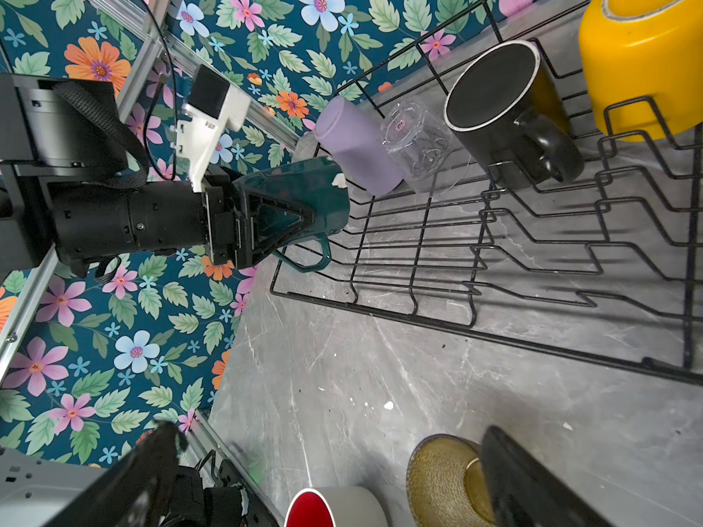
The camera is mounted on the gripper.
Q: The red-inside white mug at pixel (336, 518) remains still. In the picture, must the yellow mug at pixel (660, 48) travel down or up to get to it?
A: down
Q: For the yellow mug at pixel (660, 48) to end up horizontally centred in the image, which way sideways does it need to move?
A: left
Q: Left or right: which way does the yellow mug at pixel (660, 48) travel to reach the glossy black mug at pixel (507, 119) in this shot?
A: left
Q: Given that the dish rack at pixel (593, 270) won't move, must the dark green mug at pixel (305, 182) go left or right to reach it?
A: right
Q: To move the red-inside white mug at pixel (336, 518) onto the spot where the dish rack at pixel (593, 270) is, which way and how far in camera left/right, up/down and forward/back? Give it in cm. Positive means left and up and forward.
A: [-22.3, +21.6, -1.7]
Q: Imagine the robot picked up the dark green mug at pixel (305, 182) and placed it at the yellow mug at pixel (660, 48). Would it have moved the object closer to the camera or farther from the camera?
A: closer
